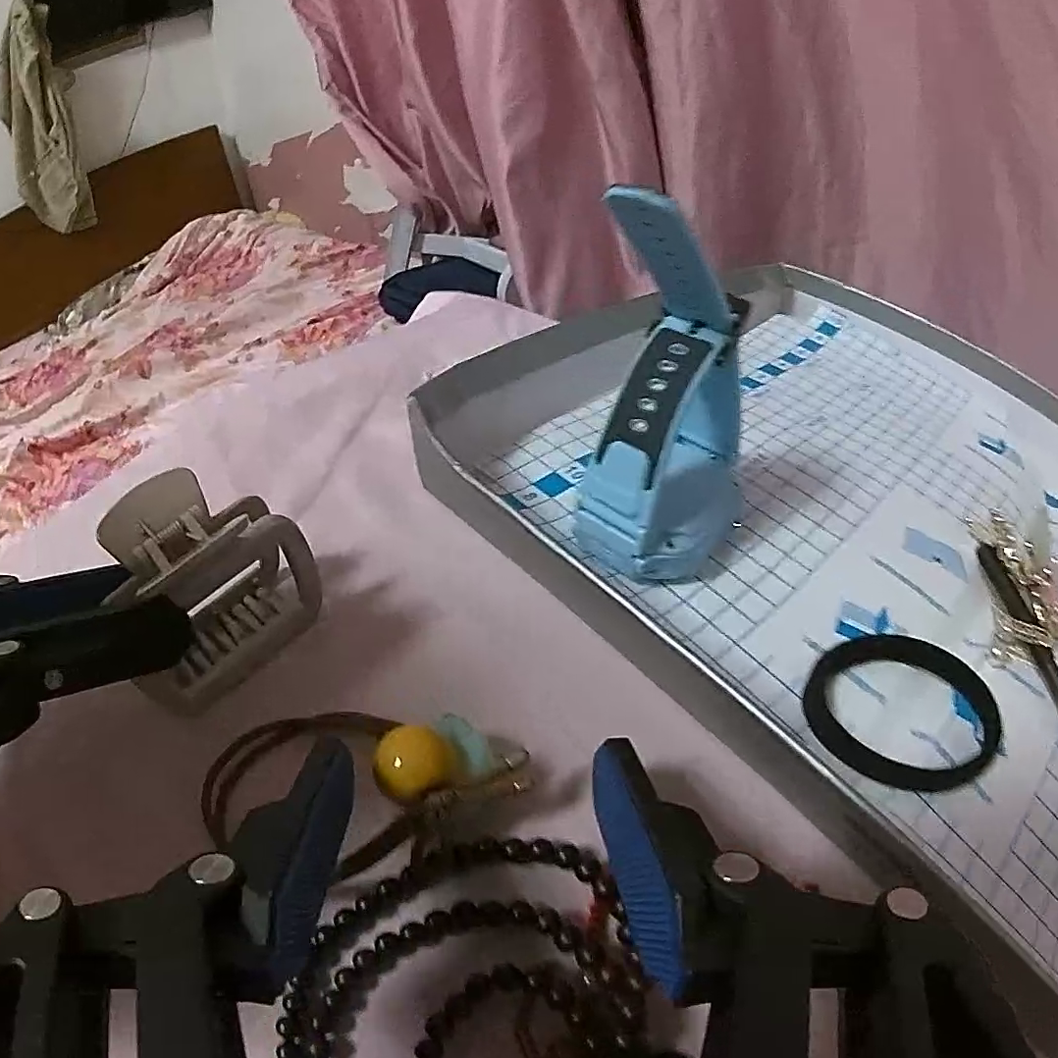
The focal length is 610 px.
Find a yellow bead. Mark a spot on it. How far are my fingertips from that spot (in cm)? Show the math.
Where the fingertips would meet: pixel (477, 767), depth ≈ 12.9 cm
Yellow bead: pixel (413, 760), depth ≈ 11.8 cm
Ahead = object depth - fingertip depth = 11.8 - 12.9 = -1.1 cm
Right of the fingertips ≈ -1.3 cm
Down from the fingertips ≈ -0.5 cm
Straight-line distance = √(ahead² + right² + down²) = √((-1.1)² + (-1.3)² + (-0.5)²) = 1.8 cm
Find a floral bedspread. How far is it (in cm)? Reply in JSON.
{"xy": [244, 290], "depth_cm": 126.1}
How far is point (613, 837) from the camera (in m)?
0.101
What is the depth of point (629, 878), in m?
0.090
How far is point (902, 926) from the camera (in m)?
0.058
